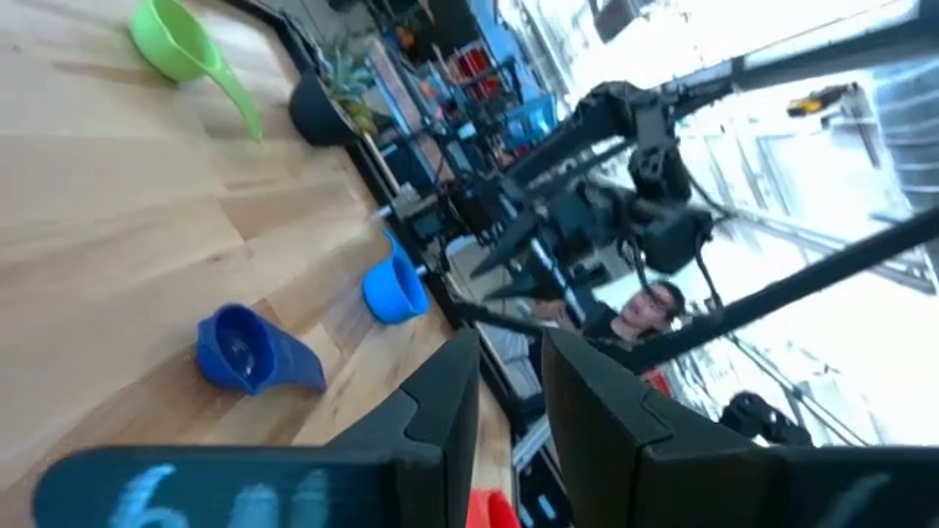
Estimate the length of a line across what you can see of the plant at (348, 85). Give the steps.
Physical size ≈ 11.8 cm
Opposite edges: (337, 37), (359, 130)
Size in the image = √((359 - 337)² + (130 - 37)²) = 96 px
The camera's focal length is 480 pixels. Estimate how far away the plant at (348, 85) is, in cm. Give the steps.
Depth = focal length × physical size / size in the image = 480 × 11.8 / 96 = 59.0 cm
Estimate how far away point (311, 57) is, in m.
0.72
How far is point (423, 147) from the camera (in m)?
1.91
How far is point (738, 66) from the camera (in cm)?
265.3
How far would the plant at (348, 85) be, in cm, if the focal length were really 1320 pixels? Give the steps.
Depth = focal length × physical size / size in the image = 1320 × 11.8 / 96 = 162.3 cm
